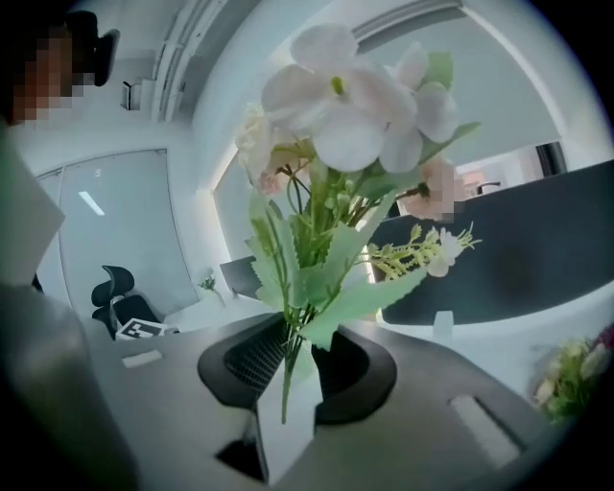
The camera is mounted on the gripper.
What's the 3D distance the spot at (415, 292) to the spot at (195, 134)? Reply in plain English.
The spot at (415, 292) and the spot at (195, 134) sit about 1892 millimeters from each other.
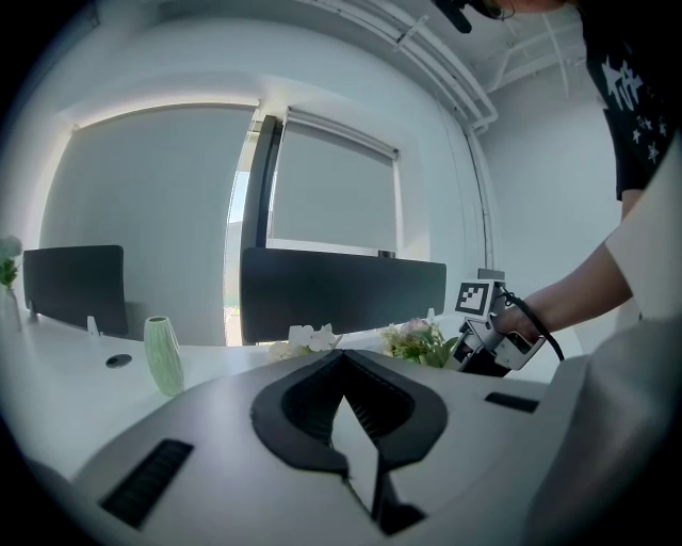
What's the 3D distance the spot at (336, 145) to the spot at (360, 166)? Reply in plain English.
The spot at (336, 145) and the spot at (360, 166) sit about 172 millimeters from each other.
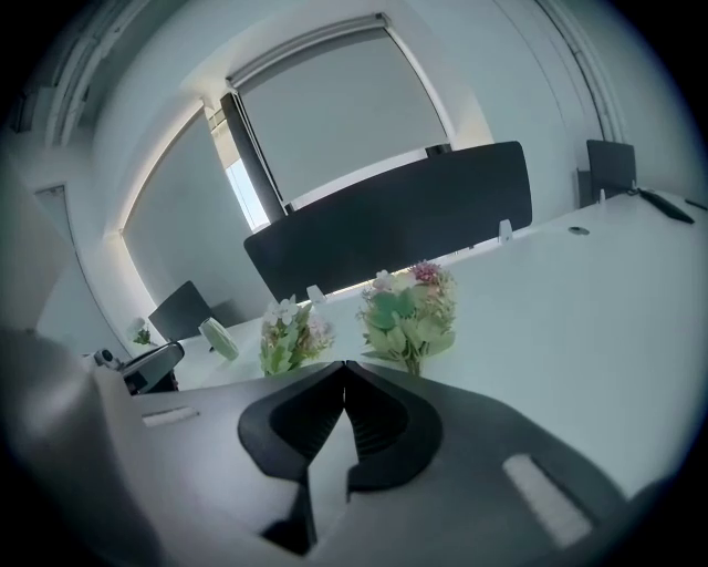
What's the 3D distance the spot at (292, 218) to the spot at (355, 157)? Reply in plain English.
The spot at (292, 218) and the spot at (355, 157) sit about 354 millimeters from each other.
